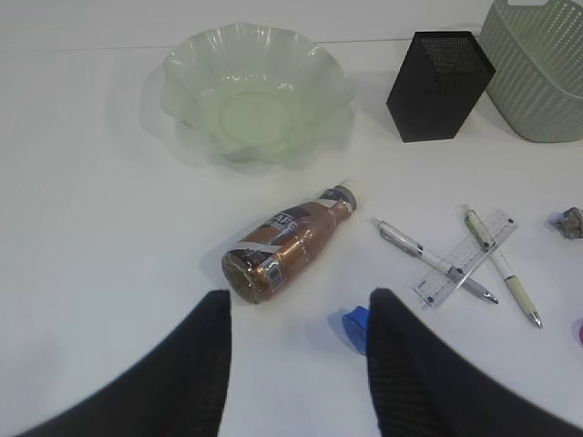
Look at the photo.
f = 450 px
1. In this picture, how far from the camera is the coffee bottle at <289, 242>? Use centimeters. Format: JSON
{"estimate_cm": 39.5}
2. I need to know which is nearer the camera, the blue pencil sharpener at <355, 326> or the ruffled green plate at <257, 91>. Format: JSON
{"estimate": "blue pencil sharpener"}
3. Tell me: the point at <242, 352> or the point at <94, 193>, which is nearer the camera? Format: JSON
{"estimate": "point at <242, 352>"}
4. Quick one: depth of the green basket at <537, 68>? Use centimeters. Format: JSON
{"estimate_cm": 53.6}
